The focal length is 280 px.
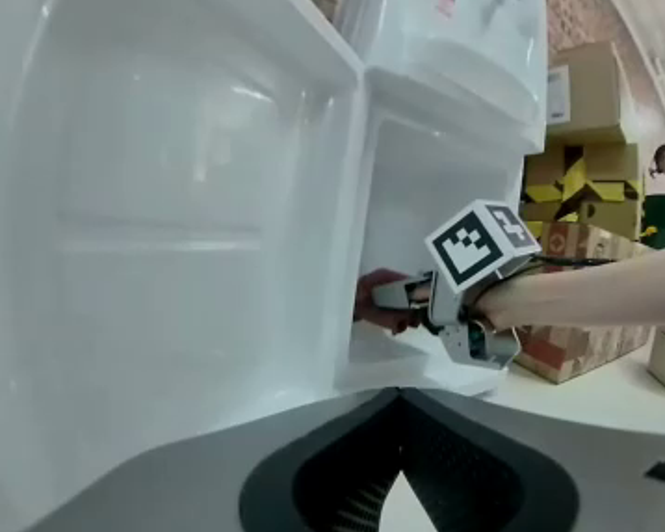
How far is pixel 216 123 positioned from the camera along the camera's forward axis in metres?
0.19

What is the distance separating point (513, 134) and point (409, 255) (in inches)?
11.21

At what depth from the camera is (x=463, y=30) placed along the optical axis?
0.874ft

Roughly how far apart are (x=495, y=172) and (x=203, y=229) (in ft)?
1.32

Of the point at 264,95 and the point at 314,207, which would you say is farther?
the point at 314,207

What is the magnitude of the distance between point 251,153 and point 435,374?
14.26 inches

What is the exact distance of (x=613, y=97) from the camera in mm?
330

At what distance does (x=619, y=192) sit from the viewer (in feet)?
1.36

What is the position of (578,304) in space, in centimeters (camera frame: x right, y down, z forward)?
(21.2, 3.8, 18.4)

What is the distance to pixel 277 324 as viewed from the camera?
25.6 cm

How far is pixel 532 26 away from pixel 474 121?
25.2 centimetres

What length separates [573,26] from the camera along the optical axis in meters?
0.95

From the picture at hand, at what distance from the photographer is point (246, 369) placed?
24.5cm

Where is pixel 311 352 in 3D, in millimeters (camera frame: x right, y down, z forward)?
(-22, 83, 272)

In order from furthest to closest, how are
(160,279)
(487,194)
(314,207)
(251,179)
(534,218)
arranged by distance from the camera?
(534,218) > (487,194) > (314,207) > (251,179) > (160,279)

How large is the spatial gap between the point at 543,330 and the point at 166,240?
0.59 m

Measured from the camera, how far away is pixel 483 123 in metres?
0.28

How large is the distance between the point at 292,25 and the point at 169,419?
308 millimetres

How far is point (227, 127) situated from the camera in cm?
19.6

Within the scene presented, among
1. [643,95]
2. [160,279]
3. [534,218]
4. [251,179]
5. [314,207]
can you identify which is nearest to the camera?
[160,279]

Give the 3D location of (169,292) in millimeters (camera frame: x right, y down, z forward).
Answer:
(-114, 19, 193)

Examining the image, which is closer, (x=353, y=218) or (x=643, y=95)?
(x=353, y=218)

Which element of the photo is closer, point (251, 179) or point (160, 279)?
point (160, 279)
